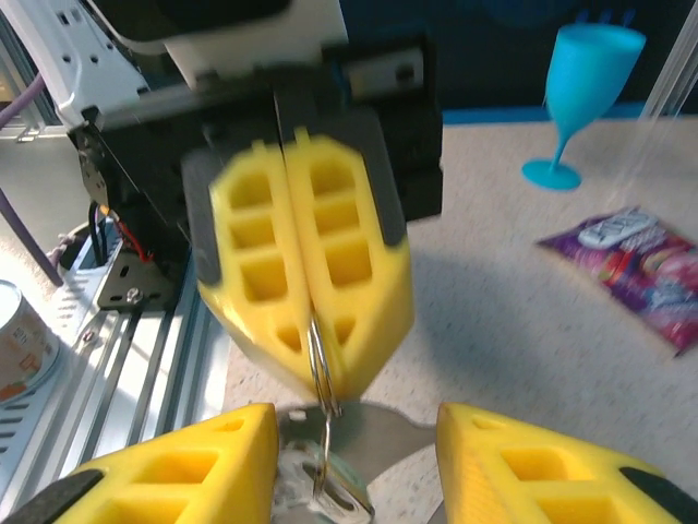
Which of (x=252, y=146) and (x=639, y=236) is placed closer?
(x=252, y=146)

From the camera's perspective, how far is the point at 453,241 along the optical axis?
0.461 meters

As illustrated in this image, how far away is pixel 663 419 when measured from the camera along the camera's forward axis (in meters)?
0.315

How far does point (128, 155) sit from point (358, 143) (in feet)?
0.226

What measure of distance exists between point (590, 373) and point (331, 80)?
1.080 ft

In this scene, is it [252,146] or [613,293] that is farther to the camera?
[613,293]

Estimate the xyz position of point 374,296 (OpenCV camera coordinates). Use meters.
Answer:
(0.005, 0.007, 0.097)

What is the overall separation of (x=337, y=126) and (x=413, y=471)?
25.3 cm

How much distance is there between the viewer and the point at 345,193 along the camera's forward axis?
0.106 m

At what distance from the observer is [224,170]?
0.374ft

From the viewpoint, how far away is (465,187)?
537mm

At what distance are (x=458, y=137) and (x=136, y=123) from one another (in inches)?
22.80

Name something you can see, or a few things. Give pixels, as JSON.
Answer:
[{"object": "keys", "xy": [328, 485]}]

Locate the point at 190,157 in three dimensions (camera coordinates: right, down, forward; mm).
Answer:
(-44, -30, 118)

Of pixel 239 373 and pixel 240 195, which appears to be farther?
pixel 239 373

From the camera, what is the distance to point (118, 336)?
1.205ft

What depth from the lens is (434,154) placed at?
5.91 inches

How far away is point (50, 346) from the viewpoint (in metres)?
0.339
